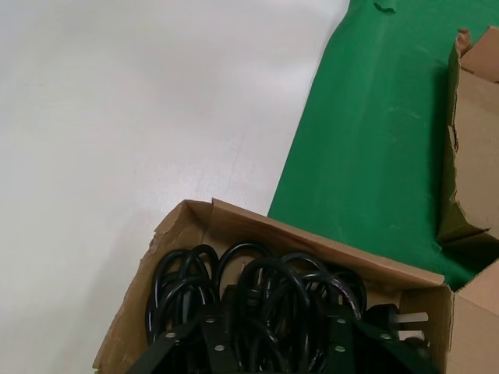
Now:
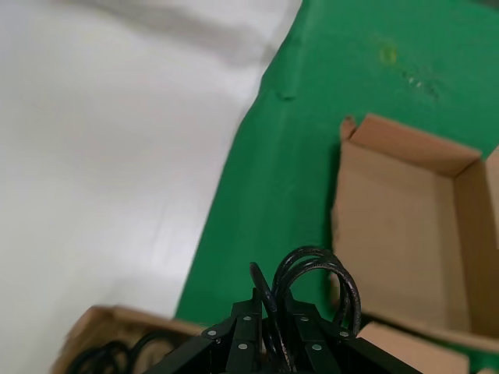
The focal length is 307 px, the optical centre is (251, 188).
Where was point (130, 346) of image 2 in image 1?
[218, 255]
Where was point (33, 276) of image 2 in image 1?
[111, 175]
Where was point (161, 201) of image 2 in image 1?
[245, 111]
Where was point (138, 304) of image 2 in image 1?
hidden
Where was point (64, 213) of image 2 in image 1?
[142, 114]
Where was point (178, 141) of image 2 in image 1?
[262, 51]
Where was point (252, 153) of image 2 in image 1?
[347, 66]
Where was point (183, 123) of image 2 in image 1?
[267, 33]
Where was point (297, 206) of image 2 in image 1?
[398, 128]
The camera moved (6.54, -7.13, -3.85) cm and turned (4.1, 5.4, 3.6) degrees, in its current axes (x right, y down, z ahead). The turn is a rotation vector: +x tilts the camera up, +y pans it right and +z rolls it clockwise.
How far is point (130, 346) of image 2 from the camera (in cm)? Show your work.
Match in image 1: (218, 255)
Lens distortion: small
Without the rotation = (218, 255) rotated by (-4.1, -5.4, -3.6) degrees = (193, 283)
Parallax in x = 193 − 130 = 63 px
Pixels from centre = 193 − 251 = -58 px
Depth = (focal length × move right − pixels from centre × move ahead) ÷ parallax = (307 × 6.54 − (-58) × (-3.85)) ÷ 63 = (2007.78 − 223.3) ÷ 63 = 1784.48 ÷ 63 = 28.3 cm
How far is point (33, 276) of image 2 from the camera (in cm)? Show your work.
Match in image 1: (111, 175)
Lens distortion: small
Without the rotation = (111, 175) rotated by (-4.1, -5.4, -3.6) degrees = (74, 207)
Parallax in y = 207 − 276 = -69 px
Pixels from centre = 207 − 188 = 19 px
Depth = (focal length × move down − pixels from centre × move ahead) ÷ parallax = (307 × (-7.13) − 19 × (-3.85)) ÷ (-69) = (-2188.91 − (-73.15)) ÷ (-69) = -2115.76 ÷ (-69) = 30.7 cm
